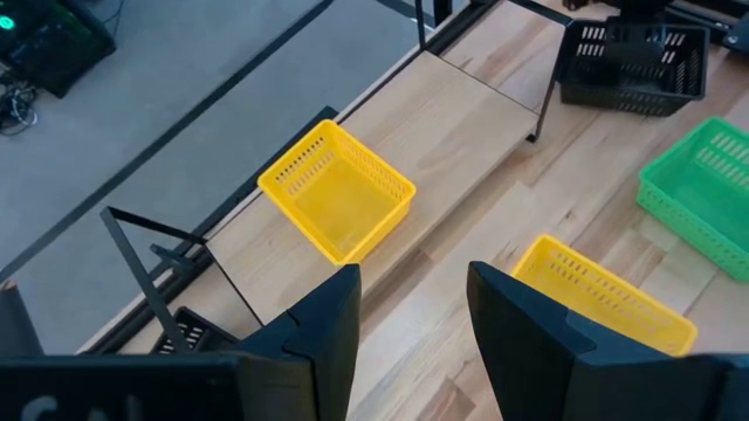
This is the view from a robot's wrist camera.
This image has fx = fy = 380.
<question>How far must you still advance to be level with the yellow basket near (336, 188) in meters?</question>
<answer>0.365</answer>
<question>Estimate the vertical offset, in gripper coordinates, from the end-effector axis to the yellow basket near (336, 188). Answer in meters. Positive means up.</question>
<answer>-0.078</answer>
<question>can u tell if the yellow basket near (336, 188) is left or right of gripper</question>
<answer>left</answer>
